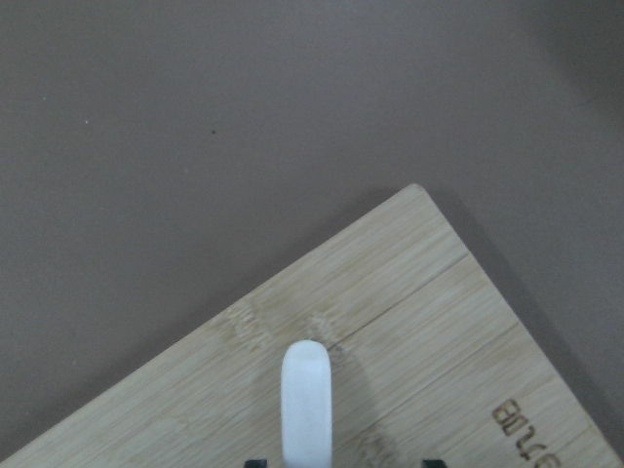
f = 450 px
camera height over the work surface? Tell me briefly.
The camera is at 7.3 in.
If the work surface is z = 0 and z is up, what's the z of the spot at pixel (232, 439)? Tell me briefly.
Its height is 0.7 in.
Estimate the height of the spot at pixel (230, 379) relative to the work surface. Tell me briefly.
It's 0.7 in up.
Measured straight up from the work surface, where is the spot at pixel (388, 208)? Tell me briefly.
It's 0.6 in up.
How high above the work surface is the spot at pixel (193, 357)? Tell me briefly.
It's 0.7 in up.
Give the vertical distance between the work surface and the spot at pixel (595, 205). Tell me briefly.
Its height is 0.0 in.
